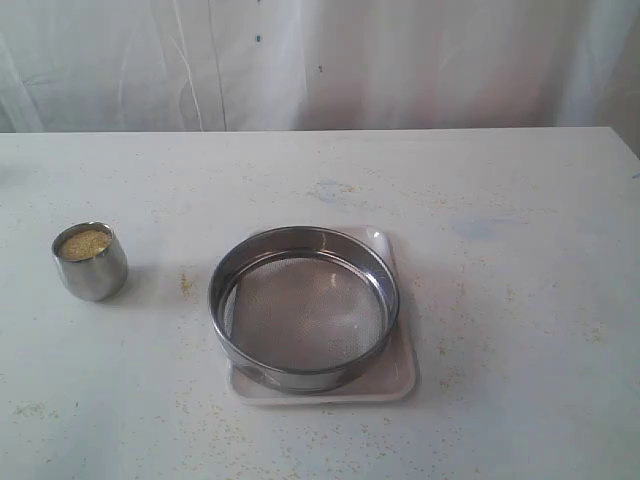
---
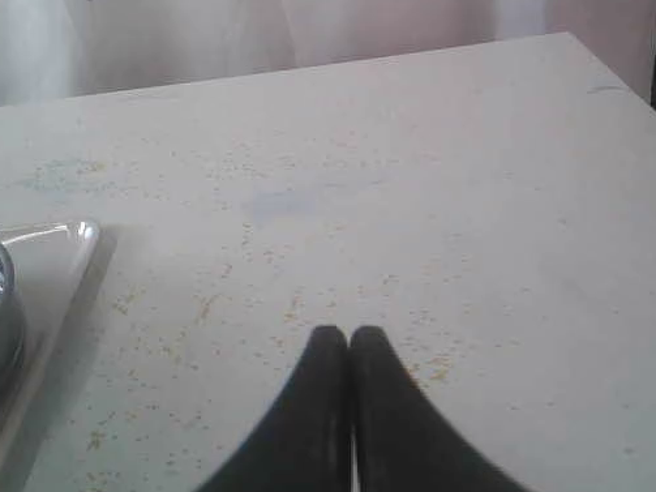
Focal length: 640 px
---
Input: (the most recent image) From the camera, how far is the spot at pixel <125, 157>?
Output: approximately 56.6 cm
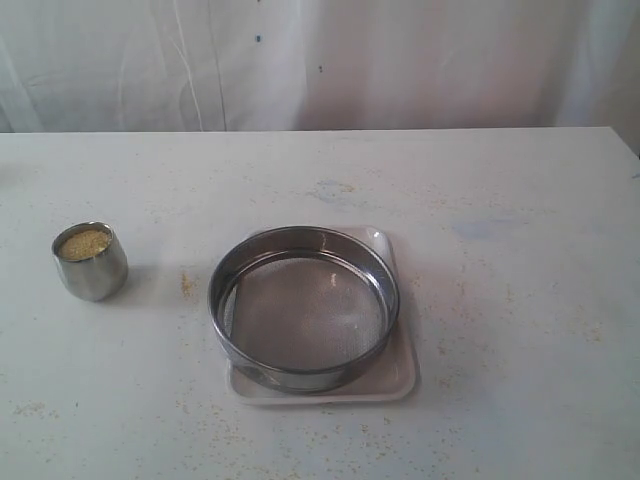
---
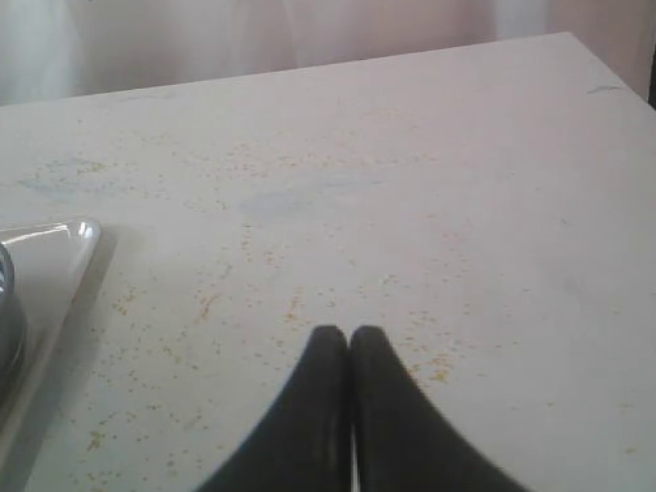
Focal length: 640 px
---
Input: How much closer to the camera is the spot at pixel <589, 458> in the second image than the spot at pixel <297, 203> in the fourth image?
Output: 19.1 cm
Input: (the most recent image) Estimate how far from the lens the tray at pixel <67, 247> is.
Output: approximately 45.9 cm
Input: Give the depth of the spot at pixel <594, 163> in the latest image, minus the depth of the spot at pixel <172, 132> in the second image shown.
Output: -12.9 cm
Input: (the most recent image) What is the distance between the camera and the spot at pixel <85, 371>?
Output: approximately 36.1 cm
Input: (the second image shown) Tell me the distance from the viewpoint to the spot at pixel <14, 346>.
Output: approximately 34.7 cm
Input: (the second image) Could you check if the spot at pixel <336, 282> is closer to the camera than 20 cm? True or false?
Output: false
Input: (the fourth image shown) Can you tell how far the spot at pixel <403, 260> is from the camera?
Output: approximately 40.4 cm
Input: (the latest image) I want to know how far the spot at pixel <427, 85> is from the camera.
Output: approximately 61.6 cm
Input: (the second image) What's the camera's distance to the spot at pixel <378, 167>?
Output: approximately 49.9 cm
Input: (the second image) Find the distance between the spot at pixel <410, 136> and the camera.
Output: approximately 53.6 cm
